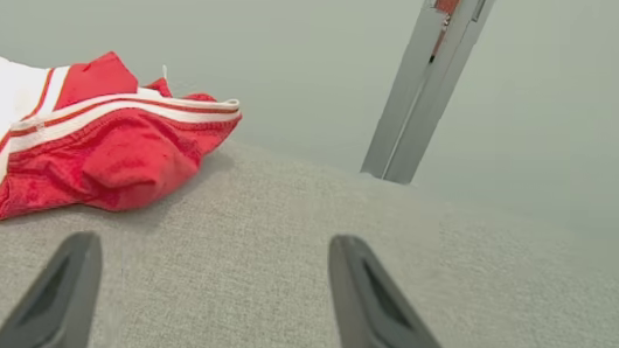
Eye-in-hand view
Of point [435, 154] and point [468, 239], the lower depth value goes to point [468, 239].
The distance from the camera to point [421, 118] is eighty centimetres.
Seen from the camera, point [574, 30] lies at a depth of seventy-five centimetres.
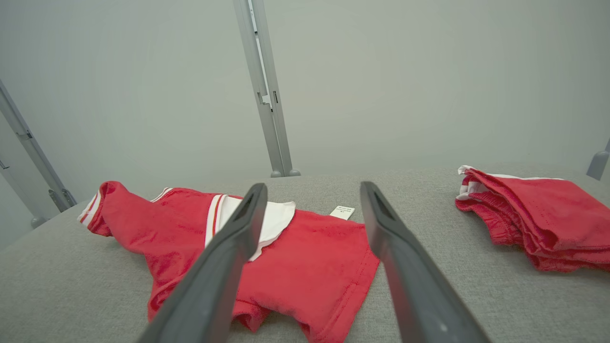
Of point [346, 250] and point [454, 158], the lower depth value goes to point [346, 250].
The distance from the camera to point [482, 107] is sixty-three centimetres.
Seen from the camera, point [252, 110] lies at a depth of seventy-three centimetres.
